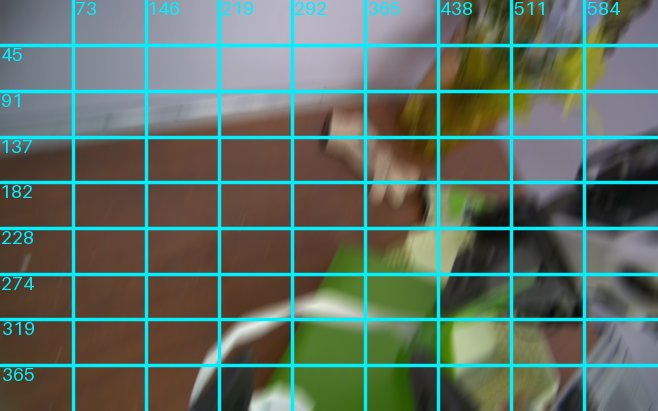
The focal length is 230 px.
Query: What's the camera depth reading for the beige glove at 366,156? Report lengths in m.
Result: Estimated at 0.457 meters.
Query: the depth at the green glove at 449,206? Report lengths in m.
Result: Somewhere near 0.490 meters.
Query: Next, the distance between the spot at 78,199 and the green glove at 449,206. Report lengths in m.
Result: Best guess: 0.613 meters.
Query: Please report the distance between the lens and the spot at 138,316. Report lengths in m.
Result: Approximately 0.289 meters.
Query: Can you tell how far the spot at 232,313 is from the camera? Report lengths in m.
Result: Roughly 0.324 meters.
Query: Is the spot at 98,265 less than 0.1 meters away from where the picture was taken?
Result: No.
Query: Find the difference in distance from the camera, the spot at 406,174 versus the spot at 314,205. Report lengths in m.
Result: 0.068 meters behind.
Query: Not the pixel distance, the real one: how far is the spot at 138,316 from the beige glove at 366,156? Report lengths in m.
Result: They're about 0.424 meters apart.
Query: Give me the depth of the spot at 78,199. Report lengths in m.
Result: Approximately 0.301 meters.
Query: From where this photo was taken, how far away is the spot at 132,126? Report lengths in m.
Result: Somewhere near 0.347 meters.
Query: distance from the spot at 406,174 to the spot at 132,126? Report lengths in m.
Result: Somewhere around 0.476 meters.
